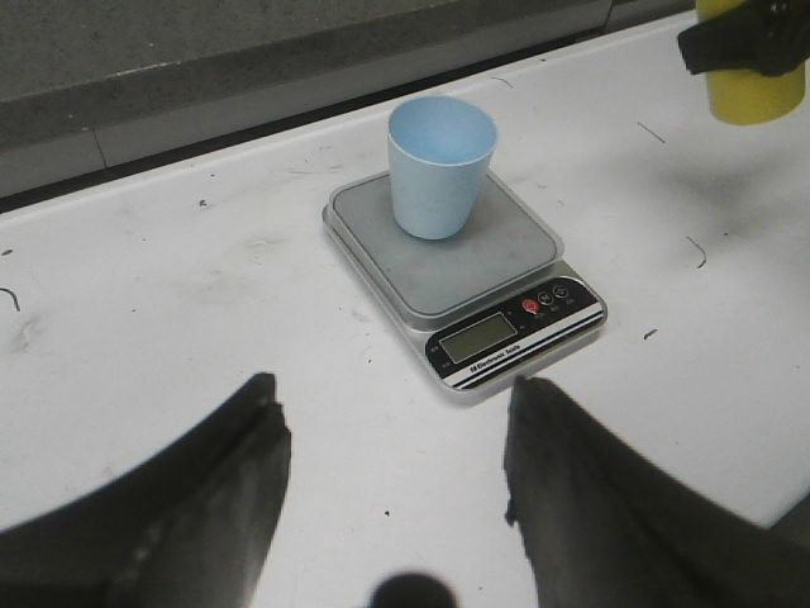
true width of the cup at x=443, y=138:
2.5 in.
the cup at x=443, y=138 range from camera:
17.8 in.
the cup at x=443, y=138 measured length:
3.9 in.
